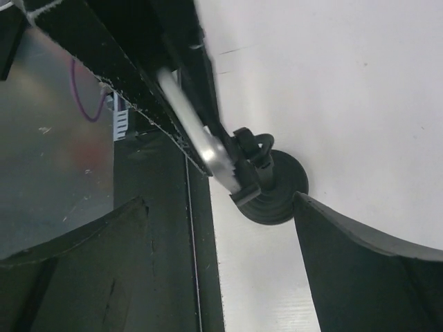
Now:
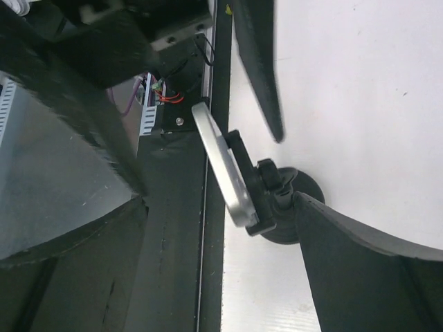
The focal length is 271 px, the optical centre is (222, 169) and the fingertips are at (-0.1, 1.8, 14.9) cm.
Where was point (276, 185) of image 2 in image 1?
[254, 150]
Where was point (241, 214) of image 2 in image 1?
[220, 166]
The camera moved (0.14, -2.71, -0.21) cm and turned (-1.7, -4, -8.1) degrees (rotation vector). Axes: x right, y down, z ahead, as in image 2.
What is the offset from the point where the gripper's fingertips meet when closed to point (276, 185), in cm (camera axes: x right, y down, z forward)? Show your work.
Same point in image 1: (254, 150)
Lens distortion: small
With the camera's turn undone = (254, 150) rotated by (1.7, 4, 8.1) degrees = (276, 148)
Parallax in y = 148 - 185 = -37 px
Pixels from centre = 148 - 169 = -21 px
Depth = (focal length * move down - pixels from centre * move ahead) / parallax = (271 * (-2.71) - (-21) * (-0.21)) / (-37) = (-734.41 - 4.41) / (-37) = -738.82 / (-37) = 20.0 cm
Right of the camera = (x - centre x) * depth / focal length = (276 - 222) * 20.0 / 271 = 4.0 cm
Down from the camera = (y - centre y) * depth / focal length = (185 - 169) * 20.0 / 271 = 1.2 cm
Offset = (right, down, depth) - fingertips = (4.0, 1.2, 20.0) - (-0.1, 1.8, 14.9) = (4.1, -0.6, 5.1) cm
Between the fingers? no
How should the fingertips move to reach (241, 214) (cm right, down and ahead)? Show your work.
Same point in image 1: (220, 166)
Lens distortion: small
With the camera's turn undone = (220, 166) rotated by (1.7, 4, 8.1) degrees = (240, 159)
Parallax in y = 159 - 214 = -55 px
Pixels from centre = 159 - 169 = -10 px
Depth = (focal length * move down - pixels from centre * move ahead) / parallax = (271 * (-2.71) - (-10) * (-0.21)) / (-55) = (-734.41 - 2.1) / (-55) = -736.51 / (-55) = 13.4 cm
Right of the camera = (x - centre x) * depth / focal length = (241 - 222) * 13.4 / 271 = 0.9 cm
Down from the camera = (y - centre y) * depth / focal length = (214 - 169) * 13.4 / 271 = 2.2 cm
Offset = (right, down, depth) - fingertips = (0.9, 2.2, 13.4) - (-0.1, 1.8, 14.9) = (1.0, 0.4, -1.5) cm
Between the fingers? yes
